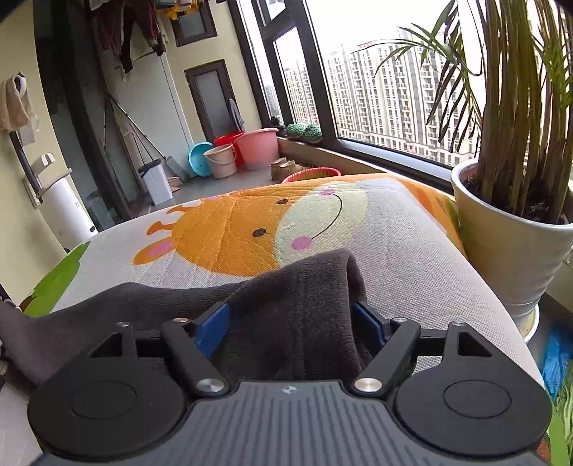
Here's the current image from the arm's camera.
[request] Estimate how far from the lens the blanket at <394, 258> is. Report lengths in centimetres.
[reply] 19.0 centimetres
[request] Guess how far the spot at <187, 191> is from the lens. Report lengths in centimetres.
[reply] 230.9 centimetres
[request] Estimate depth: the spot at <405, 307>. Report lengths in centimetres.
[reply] 15.4 centimetres
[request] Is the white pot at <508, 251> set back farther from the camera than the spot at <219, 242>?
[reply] yes
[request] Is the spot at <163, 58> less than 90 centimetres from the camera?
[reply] no
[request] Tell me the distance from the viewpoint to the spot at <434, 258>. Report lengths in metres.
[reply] 0.181 metres
